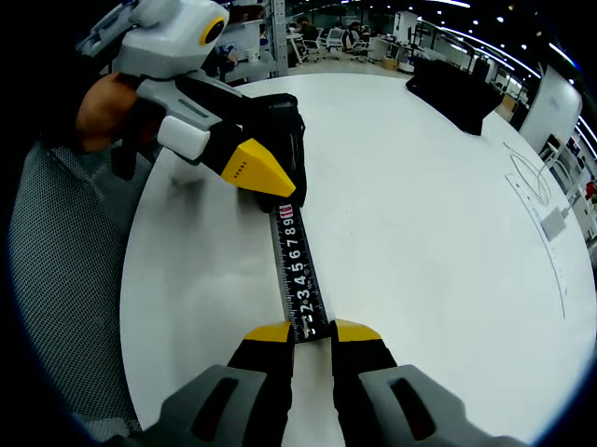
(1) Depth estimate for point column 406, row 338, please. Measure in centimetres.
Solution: 11.4 centimetres
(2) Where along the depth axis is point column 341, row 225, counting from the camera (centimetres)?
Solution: 16.5 centimetres
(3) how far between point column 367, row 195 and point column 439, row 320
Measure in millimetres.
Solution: 131 millimetres
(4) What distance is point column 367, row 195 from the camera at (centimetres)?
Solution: 18.2 centimetres
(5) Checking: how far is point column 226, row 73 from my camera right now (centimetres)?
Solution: 66.9 centimetres
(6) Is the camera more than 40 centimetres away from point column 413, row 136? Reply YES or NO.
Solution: NO
